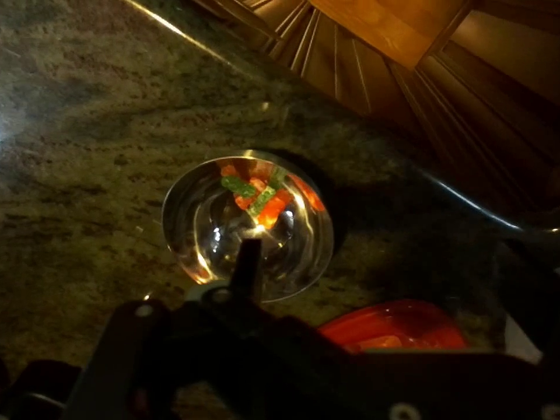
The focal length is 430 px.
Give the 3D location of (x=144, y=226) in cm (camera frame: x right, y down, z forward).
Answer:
(-12.0, 1.4, 38.4)

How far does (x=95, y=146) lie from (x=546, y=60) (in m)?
0.543

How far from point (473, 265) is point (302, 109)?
0.203m

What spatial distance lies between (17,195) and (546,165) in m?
0.512

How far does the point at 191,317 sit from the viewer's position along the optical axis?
0.115 m

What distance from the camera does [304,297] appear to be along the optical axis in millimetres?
405

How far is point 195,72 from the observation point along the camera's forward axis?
311 millimetres

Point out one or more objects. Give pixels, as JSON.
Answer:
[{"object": "silver bowl", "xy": [245, 233]}]

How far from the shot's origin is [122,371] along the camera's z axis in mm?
88

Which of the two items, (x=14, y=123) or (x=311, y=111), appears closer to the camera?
(x=311, y=111)

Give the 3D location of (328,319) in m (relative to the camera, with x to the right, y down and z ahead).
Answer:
(0.048, 0.108, 0.416)

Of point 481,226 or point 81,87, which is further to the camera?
point 481,226

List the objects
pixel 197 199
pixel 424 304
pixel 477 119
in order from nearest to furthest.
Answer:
pixel 197 199, pixel 424 304, pixel 477 119

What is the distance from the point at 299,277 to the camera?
1.045 feet

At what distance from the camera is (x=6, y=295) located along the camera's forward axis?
1.464 ft

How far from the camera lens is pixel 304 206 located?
0.310m

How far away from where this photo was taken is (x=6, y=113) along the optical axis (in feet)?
1.131

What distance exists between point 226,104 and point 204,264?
12.1 centimetres
